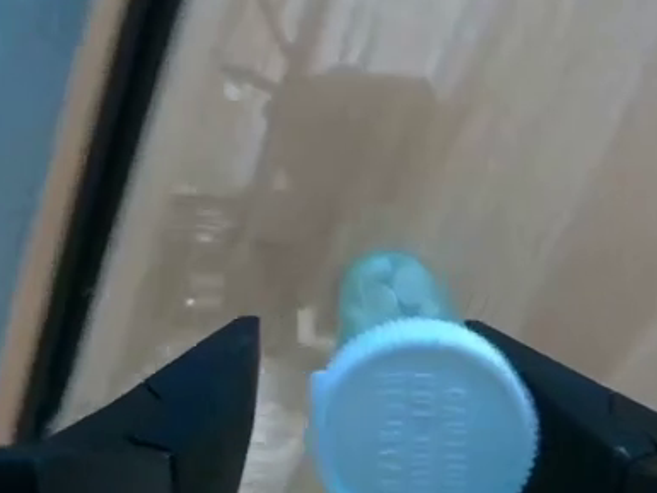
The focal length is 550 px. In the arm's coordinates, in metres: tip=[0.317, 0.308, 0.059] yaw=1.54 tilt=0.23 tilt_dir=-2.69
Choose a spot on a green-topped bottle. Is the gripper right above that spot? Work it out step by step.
Green-topped bottle: pixel (422, 423)
Where the gripper would land: (361, 345)
Offset right in the image ≈ 0.008 m
Offset up in the image ≈ 0.006 m, after correcting for the viewing angle (in raw pixels, the point is below the landing spot)
Image right, in the arm's axes = (cos(yaw), sin(yaw)) = (cos(1.54), sin(1.54)) = (0.031, 1.000)
Image up, in the arm's axes = (-sin(yaw), cos(yaw)) = (-1.000, 0.031)
Move = offset right * image right + offset up * image up = 0.008 * (0.031, 1.000) + 0.006 * (-1.000, 0.031) = (-0.006, 0.008) m
Goal = tip + move = (0.317, 0.308) + (-0.006, 0.008) = (0.311, 0.316) m
Length of the move = sqrt((-0.006)^2 + 0.008^2) = 0.010 m
Lined up (within 0.02 m)? 0.010 < 0.02, so yes
